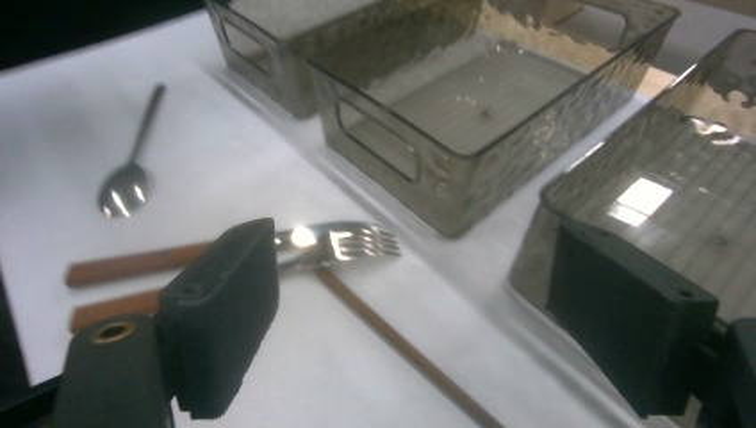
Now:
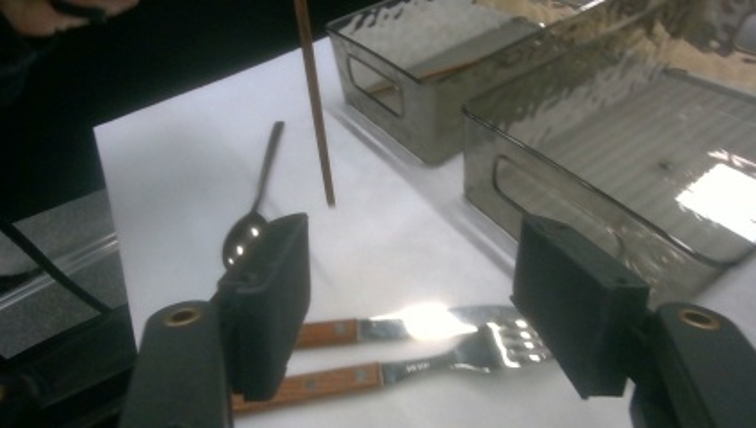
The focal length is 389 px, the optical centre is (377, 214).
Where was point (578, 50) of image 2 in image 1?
[412, 16]
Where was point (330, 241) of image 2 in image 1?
[204, 183]
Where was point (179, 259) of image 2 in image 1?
[51, 208]
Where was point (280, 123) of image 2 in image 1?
[162, 85]
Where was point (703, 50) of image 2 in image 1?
[524, 25]
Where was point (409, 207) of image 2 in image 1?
[277, 153]
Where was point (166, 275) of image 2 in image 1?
[37, 222]
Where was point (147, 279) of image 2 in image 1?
[15, 227]
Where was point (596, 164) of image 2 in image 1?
[436, 114]
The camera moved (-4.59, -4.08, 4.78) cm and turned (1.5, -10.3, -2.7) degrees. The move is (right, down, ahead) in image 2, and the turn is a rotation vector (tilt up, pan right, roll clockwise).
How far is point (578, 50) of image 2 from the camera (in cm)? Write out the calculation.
Match in image 1: (412, 16)
Lens distortion: small
With the camera's turn undone = (412, 16) rotated by (-1.5, 10.3, 2.7) degrees = (493, 26)
Disparity in x = 493 - 578 = -85 px
Pixels from centre = 493 - 377 = 116 px
Depth = (focal length * move right - pixels from centre * move ahead) / disparity = (389 * (-4.59) - 116 * 4.78) / (-85) = (-1785.51 - 554.48) / (-85) = -2339.99 / (-85) = 27.5 cm
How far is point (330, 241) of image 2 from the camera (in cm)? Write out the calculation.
Match in image 1: (204, 183)
Lens distortion: small
With the camera's turn undone = (204, 183) rotated by (-1.5, 10.3, 2.7) degrees = (284, 189)
Disparity in y = 189 - 241 = -52 px
Pixels from centre = 189 - 214 = -25 px
Depth = (focal length * move down - pixels from centre * move ahead) / disparity = (389 * (-4.08) - (-25) * 4.78) / (-52) = (-1587.12 - (-119.5)) / (-52) = -1467.62 / (-52) = 28.2 cm
